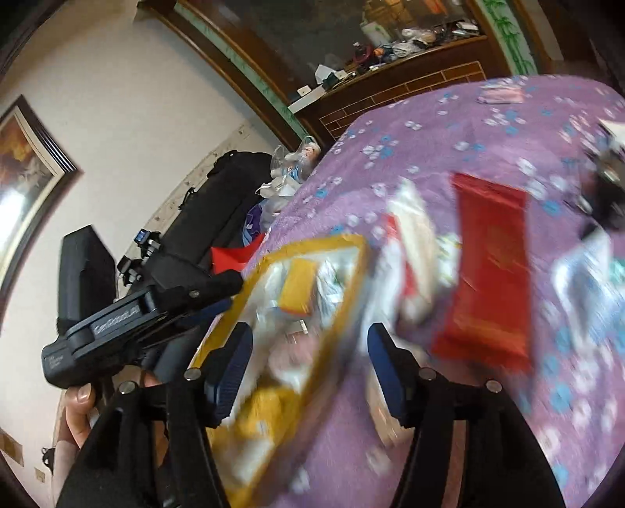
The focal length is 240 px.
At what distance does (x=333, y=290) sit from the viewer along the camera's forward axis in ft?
0.779

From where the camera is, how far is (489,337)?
0.115 metres

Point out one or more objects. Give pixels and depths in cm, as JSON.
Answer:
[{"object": "sponge pack", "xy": [298, 289], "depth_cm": 25.3}, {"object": "red packet", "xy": [488, 266], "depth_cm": 13.4}]

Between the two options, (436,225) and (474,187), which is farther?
(436,225)

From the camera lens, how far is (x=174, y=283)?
3.187ft

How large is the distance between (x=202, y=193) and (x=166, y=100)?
75.5 cm

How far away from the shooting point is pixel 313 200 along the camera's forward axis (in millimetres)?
428

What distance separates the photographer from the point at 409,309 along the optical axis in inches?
5.92

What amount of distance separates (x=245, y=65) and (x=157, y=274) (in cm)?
135.3

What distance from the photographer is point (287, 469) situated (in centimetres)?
13.9

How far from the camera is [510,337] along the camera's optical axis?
10.9 cm

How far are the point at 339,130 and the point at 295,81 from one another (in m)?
0.452

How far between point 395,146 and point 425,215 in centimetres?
28.8

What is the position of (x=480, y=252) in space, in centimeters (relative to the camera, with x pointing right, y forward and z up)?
(12.3, 14.2, 0.8)

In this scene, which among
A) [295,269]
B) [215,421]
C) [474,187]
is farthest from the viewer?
[295,269]

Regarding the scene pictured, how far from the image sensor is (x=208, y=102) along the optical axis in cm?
126.6

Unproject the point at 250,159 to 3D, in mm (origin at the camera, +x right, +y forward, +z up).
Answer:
(-360, 1316, 624)

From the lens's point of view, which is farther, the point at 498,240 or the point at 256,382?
the point at 256,382
